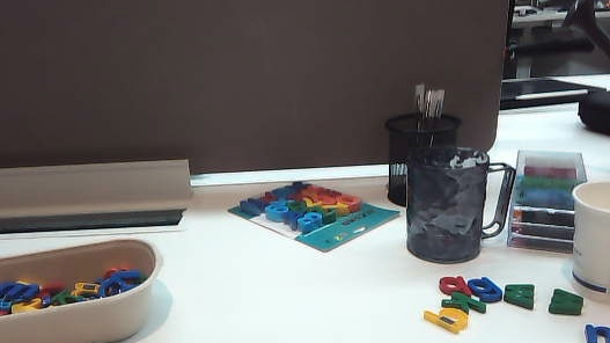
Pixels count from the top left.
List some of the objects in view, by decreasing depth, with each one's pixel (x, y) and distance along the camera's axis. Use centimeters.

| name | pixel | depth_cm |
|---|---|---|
| black mesh pen holder | [409, 131] | 61.2 |
| clear plastic box | [542, 203] | 53.7 |
| black mug | [446, 185] | 47.5 |

